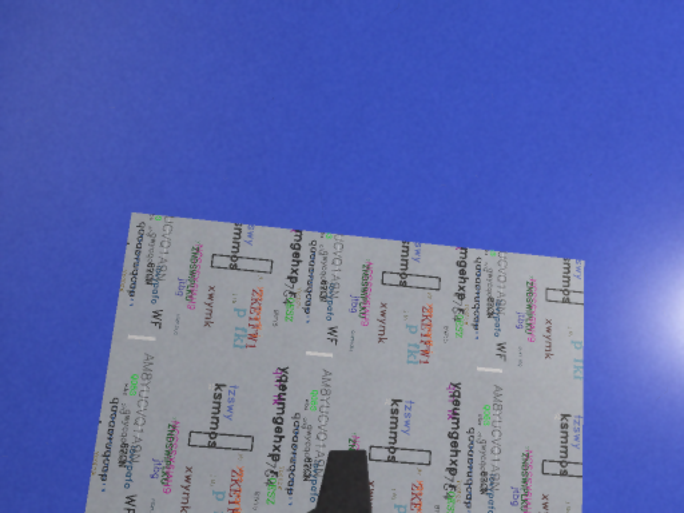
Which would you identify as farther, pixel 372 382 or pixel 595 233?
pixel 595 233

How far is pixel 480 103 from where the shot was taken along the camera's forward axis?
0.469 meters

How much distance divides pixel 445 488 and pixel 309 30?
1.030 feet

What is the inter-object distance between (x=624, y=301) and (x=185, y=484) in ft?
0.994

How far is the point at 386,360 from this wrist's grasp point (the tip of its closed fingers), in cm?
29.4

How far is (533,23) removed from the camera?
1.594 feet

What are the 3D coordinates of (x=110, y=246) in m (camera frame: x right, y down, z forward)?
(-0.145, -0.006, 0.423)

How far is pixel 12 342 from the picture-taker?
1.332 ft

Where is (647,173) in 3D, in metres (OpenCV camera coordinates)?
(0.212, -0.058, 0.471)

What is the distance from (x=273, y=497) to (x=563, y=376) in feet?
0.646

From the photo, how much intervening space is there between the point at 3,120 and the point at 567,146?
0.373 m

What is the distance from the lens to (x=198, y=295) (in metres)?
0.422

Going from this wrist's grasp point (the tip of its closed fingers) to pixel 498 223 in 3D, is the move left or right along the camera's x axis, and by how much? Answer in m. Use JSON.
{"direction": "right", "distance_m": 0.064}

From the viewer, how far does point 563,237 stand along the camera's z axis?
17.91 inches

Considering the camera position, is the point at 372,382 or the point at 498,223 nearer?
the point at 372,382

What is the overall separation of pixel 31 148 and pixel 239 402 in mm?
208

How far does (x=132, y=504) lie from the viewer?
1.293 ft

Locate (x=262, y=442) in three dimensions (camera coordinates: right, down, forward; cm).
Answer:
(-4.8, 11.2, 40.8)

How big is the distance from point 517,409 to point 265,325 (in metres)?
0.168

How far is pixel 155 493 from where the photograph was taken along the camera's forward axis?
1.301 ft

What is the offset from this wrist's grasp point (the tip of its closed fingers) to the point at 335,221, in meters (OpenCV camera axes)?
(-0.045, -0.066, 0.308)

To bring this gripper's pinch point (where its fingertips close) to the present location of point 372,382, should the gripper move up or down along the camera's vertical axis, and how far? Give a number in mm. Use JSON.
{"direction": "down", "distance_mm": 35}

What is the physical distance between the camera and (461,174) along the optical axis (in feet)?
1.498

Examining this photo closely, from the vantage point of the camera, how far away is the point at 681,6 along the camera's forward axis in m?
0.501
